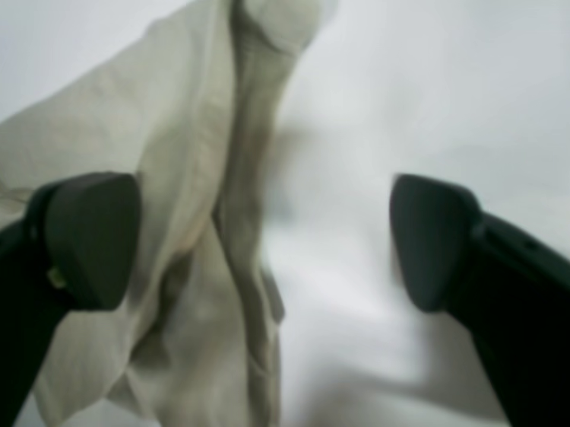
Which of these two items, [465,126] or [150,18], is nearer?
[465,126]

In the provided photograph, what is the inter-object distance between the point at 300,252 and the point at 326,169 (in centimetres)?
3.8

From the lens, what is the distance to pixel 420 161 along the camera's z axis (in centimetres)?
12.4

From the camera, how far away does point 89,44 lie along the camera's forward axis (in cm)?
18.1

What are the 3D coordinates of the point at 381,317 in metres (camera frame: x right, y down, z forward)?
(0.039, 0.042, 0.135)

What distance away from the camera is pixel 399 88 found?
12.4 centimetres

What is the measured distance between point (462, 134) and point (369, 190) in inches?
1.45

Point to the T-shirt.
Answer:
[178,148]

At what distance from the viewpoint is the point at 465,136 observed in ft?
0.386

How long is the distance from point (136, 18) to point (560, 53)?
18.3cm

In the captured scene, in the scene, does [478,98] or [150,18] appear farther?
[150,18]

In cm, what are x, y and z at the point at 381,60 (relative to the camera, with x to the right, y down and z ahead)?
(3.6, -5.8, 12.6)

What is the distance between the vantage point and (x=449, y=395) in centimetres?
12.7

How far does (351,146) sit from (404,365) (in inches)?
3.55

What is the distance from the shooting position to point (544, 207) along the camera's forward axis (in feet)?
0.363

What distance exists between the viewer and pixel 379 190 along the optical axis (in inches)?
5.14

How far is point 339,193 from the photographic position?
13.6 cm
